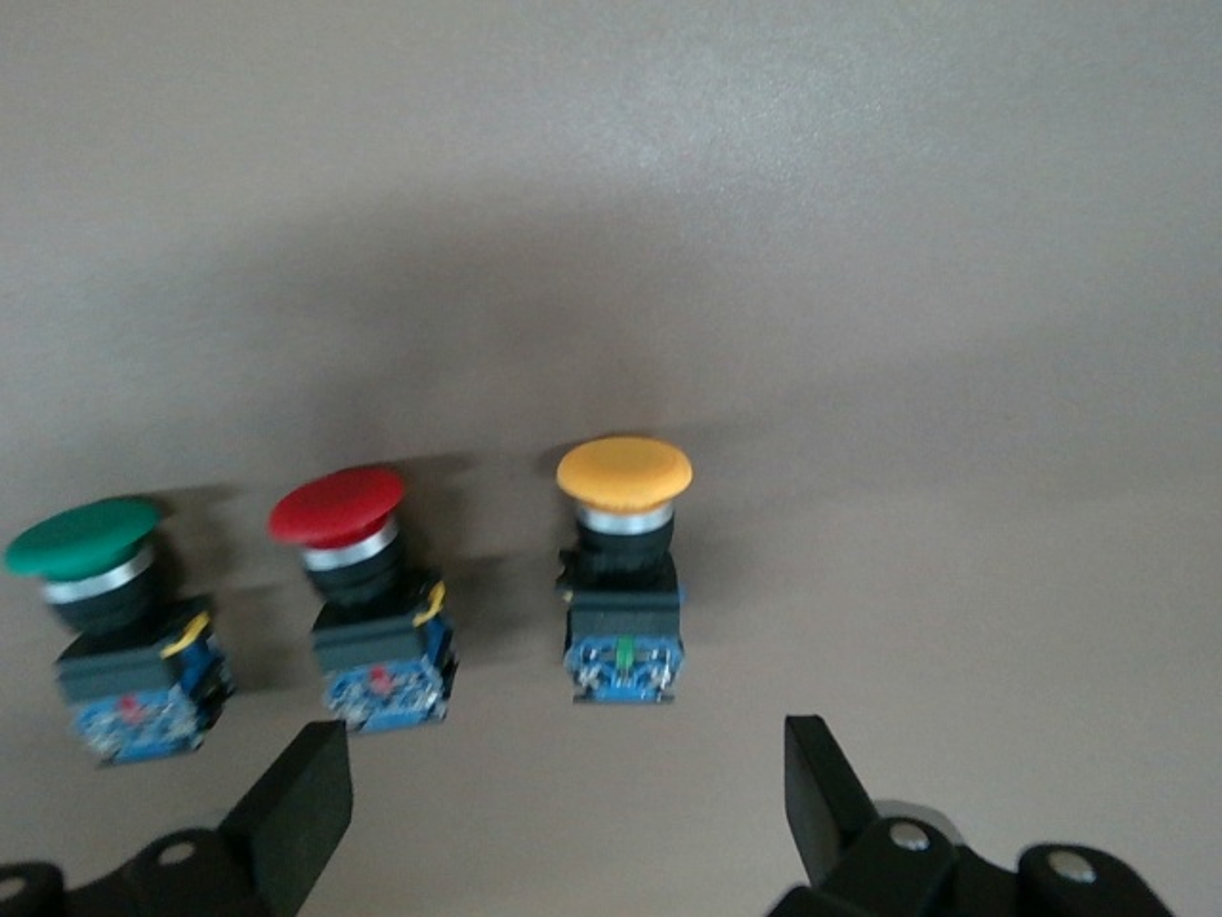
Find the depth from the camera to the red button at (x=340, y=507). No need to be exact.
Roughly 21 cm.
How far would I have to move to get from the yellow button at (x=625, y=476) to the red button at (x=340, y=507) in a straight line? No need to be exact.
Roughly 8 cm.
